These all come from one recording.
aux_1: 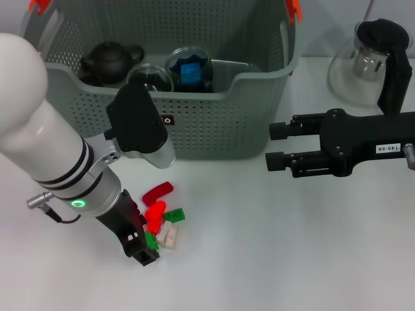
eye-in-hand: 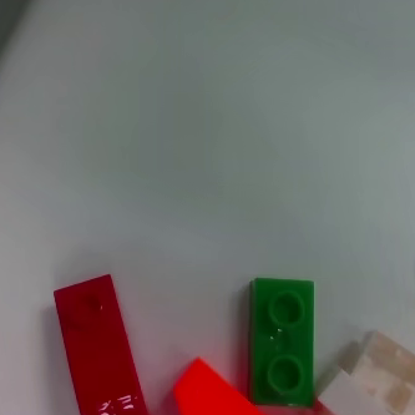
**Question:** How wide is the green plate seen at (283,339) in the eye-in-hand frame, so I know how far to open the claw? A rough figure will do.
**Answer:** 16 millimeters

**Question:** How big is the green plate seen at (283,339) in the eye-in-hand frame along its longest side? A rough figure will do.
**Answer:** 30 millimeters

